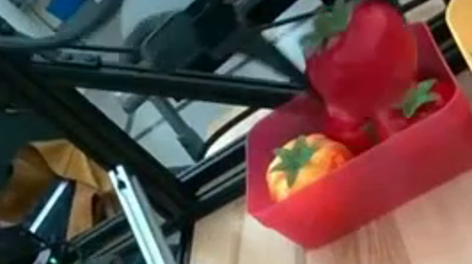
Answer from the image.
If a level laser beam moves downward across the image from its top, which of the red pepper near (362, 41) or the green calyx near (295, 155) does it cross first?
the red pepper
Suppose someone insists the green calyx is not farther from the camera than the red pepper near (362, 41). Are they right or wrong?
wrong
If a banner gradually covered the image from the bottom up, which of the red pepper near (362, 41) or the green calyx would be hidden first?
the green calyx
